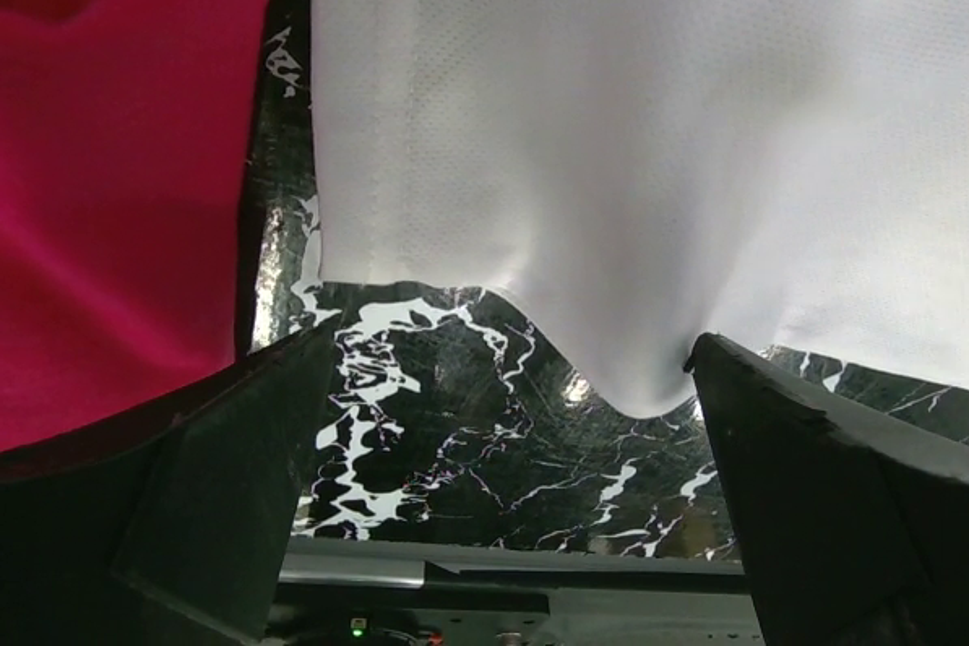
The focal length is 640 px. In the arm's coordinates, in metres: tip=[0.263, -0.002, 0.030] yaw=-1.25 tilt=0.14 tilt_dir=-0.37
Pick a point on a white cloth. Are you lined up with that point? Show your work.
White cloth: pixel (661, 106)
Where the gripper would land: (508, 290)
Gap right in the image ≈ 0.030 m
Gap up in the image ≈ 0.053 m
Image right, in the arm's axes = (cos(yaw), sin(yaw)) = (cos(-1.25), sin(-1.25)) = (0.315, -0.949)
Image up, in the arm's axes = (-sin(yaw), cos(yaw)) = (0.949, 0.315)
Move = gap right × image right + gap up × image up = 0.030 × (0.315, -0.949) + 0.053 × (0.949, 0.315) = (0.060, -0.012) m
Target = tip + move = (0.263, -0.002) + (0.060, -0.012) = (0.323, -0.014) m
Distance to move = √(0.060² + (-0.012)²) = 0.061 m
Lined up (within 0.02 m)? 0.061 ≥ 0.02, so no
